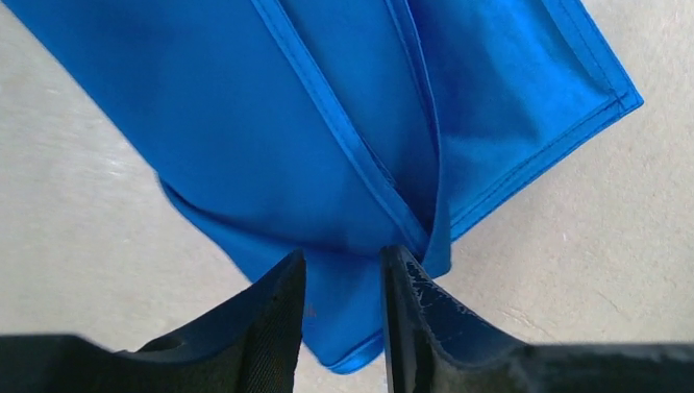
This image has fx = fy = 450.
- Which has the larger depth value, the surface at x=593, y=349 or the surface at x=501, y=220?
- the surface at x=501, y=220
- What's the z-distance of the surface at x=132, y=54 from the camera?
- 15.5 centimeters
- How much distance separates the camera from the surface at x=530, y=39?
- 15.5 centimeters
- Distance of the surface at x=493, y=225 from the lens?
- 19.6 centimeters
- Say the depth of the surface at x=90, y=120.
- 17.1 centimeters
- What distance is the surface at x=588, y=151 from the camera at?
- 18.3 centimeters
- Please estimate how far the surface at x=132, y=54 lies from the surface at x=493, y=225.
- 15.6 centimeters
